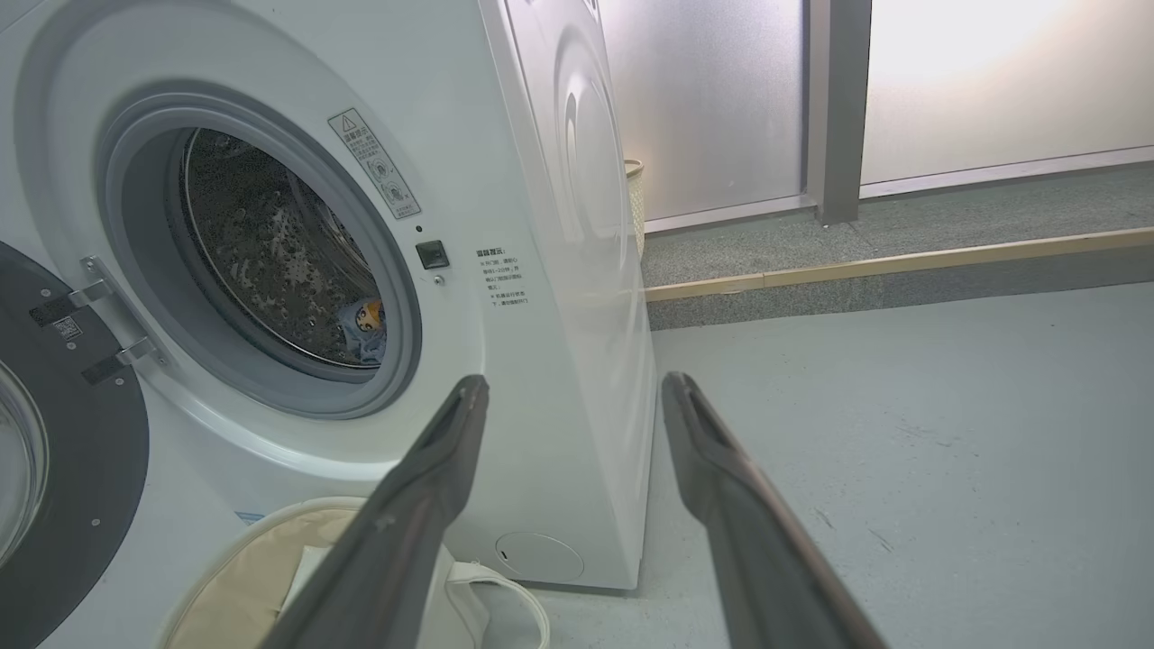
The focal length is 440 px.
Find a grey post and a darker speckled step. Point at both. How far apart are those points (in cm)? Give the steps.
Grey post: at (834, 109), depth: about 98.1 cm
Darker speckled step: at (902, 224), depth: about 102.7 cm
Gap across the image: about 31.3 cm
Depth gap = 102.7 - 98.1 = 4.6 cm
Distance = sqrt(gap across the image^2 + depth gap^2) = sqrt(31.3^2 + 4.6^2) = 31.6 cm
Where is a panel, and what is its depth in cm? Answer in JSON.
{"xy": [1000, 82], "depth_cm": 96.8}
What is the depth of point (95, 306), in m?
0.46
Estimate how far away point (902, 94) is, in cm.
102.1
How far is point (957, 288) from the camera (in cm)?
91.5
